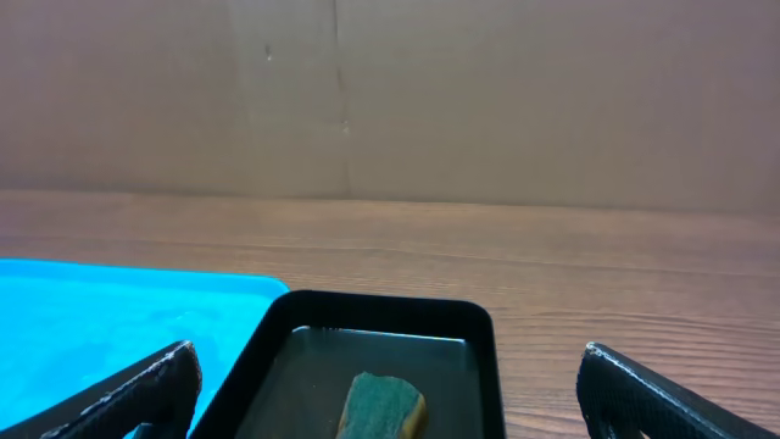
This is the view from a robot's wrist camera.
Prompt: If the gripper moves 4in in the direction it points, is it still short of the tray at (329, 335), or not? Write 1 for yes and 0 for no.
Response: 1

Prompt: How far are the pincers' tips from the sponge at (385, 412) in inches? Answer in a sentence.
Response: The gap from the gripper tips to the sponge at (385, 412) is around 7.4in.

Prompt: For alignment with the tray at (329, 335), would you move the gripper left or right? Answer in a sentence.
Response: Relative to the gripper, the tray at (329, 335) is on the left.

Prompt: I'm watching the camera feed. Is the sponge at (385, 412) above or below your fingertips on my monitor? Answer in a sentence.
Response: The sponge at (385, 412) appears below the fingertips in the photo.

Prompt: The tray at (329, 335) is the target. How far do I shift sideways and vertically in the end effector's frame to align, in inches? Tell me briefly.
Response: Shift 2.1in to the left and 7.0in down.

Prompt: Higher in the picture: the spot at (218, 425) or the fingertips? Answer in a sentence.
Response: In the picture, the fingertips appear higher than the spot at (218, 425).

